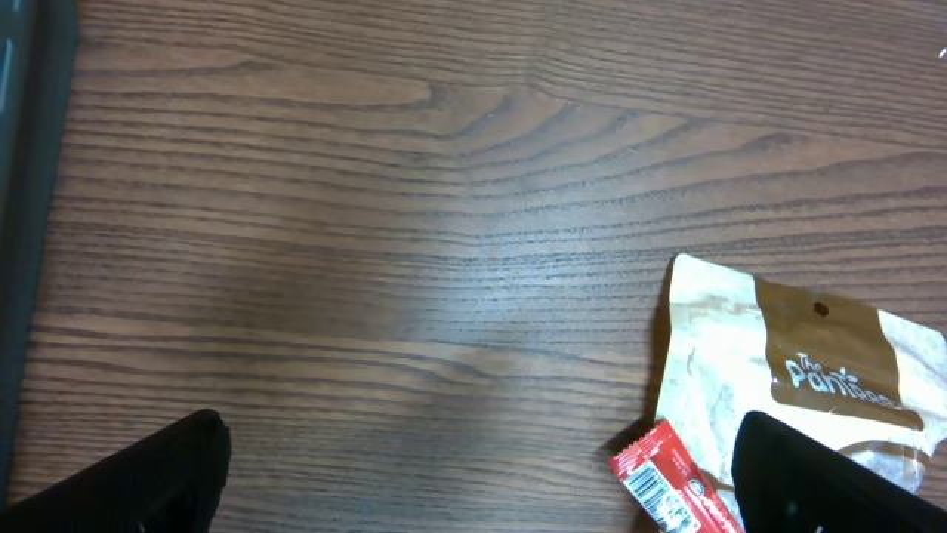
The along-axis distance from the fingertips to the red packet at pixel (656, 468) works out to 8.1cm.
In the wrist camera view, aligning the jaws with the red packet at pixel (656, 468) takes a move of 8.1cm right and 10.1cm down.
